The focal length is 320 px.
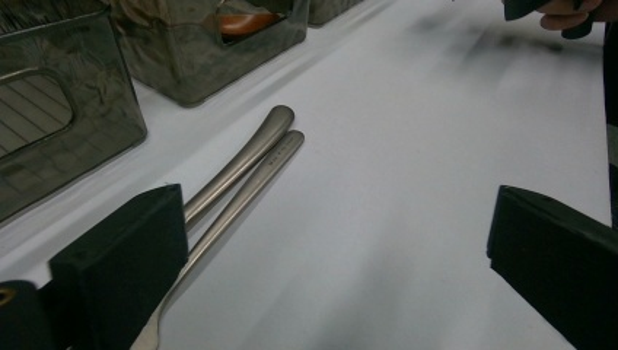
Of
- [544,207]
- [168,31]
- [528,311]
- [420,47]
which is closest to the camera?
[544,207]

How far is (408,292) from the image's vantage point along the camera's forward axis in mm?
146

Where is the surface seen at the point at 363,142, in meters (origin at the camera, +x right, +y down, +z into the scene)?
(0.037, -0.022, 0.214)

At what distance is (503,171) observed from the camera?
0.208 metres

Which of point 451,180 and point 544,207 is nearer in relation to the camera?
point 544,207

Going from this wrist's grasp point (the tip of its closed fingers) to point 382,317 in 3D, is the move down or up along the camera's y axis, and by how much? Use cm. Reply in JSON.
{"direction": "down", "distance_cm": 5.4}

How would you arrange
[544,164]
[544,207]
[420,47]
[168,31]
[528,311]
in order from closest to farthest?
[544,207] → [528,311] → [168,31] → [544,164] → [420,47]

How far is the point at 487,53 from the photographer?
32.1 centimetres

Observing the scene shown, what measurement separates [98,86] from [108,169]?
0.048 meters

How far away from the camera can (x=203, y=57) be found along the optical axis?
206 mm

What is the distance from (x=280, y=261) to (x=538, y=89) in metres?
0.282

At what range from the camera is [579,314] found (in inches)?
2.53

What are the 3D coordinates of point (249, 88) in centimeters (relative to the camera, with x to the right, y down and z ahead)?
(-4.6, -6.7, 24.4)

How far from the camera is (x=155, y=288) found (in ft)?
0.240

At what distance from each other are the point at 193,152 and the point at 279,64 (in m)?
0.120

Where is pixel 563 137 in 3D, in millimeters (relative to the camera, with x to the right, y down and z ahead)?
(193, -28, 238)

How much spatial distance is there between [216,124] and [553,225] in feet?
0.624

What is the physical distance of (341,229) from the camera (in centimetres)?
16.6

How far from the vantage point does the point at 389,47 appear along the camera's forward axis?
0.311 m

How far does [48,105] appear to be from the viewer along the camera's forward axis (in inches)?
8.06

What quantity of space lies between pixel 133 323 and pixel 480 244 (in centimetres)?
16.4

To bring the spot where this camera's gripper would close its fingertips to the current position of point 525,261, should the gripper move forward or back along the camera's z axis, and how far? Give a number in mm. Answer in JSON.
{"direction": "back", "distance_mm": 38}

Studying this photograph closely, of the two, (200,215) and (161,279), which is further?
(200,215)

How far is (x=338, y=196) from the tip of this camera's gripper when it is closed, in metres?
0.068

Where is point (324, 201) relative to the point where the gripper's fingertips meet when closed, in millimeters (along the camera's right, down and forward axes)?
(-1, 8, 64)

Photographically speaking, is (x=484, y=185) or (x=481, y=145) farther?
(x=481, y=145)

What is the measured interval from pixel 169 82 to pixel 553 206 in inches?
8.42
